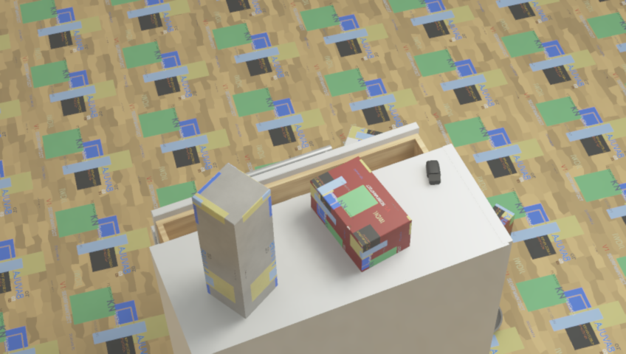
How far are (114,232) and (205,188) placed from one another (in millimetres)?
843

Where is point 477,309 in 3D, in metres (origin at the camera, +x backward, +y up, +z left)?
(-1.714, -0.195, -0.242)

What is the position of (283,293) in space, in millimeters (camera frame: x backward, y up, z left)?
(-1559, -156, 40)

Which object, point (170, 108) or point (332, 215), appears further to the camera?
point (170, 108)

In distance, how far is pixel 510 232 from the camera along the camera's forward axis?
201.4cm

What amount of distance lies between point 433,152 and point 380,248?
213 millimetres

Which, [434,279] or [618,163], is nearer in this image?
[434,279]

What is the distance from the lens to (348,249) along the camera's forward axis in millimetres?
1584

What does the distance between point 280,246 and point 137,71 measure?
3.145 feet

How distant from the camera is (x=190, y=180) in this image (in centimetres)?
227.3

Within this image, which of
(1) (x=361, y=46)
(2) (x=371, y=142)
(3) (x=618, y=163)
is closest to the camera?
(2) (x=371, y=142)

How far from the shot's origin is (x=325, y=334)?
158.7cm

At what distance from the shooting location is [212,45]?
249.4cm

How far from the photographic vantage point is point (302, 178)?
172.1 centimetres

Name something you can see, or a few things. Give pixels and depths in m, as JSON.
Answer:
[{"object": "plug", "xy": [433, 172], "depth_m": 1.663}]

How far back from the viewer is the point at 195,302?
5.096 ft

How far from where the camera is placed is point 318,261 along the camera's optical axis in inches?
62.59

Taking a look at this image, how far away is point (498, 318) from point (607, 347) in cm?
19.3
